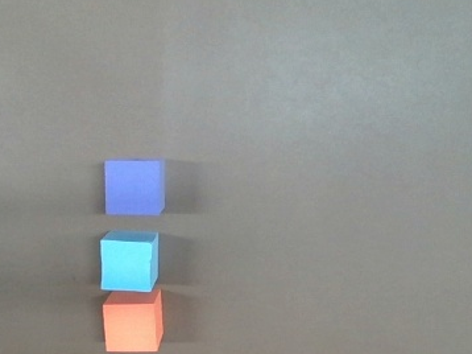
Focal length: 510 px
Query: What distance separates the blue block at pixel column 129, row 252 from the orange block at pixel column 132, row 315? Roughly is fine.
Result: 75 millimetres.
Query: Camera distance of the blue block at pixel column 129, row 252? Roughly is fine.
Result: 587 millimetres.
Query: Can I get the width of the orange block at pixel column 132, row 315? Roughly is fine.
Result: 67 millimetres.
